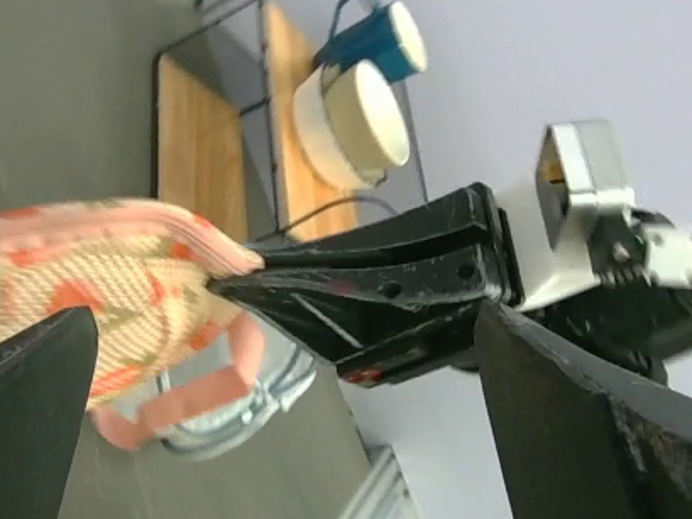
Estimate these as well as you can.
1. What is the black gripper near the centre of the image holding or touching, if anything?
It is gripping the edge of a patterned fabric item with pink trim, which appears to be a pouch or bag.
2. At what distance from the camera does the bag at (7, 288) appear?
About 219 mm from the camera.
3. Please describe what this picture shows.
The picture shows a black robotic gripper grasping a patterned, pink-trimmed fabric item above a grey surface, with a pale blue-grey item beneath it, a wooden rack with cups in the background, and the dark jaws of another gripper at the left and right edges.
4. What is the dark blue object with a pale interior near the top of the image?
It appears to be a mug or cup.
